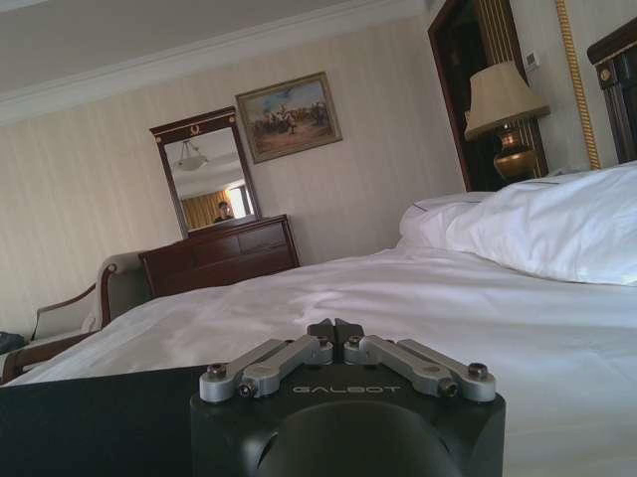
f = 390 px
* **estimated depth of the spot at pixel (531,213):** 60 cm.
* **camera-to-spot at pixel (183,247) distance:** 296 cm.
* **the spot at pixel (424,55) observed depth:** 336 cm.
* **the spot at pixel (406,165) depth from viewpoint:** 341 cm.
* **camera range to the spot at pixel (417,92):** 338 cm.
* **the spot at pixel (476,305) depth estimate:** 49 cm.
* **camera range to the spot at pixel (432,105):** 339 cm.
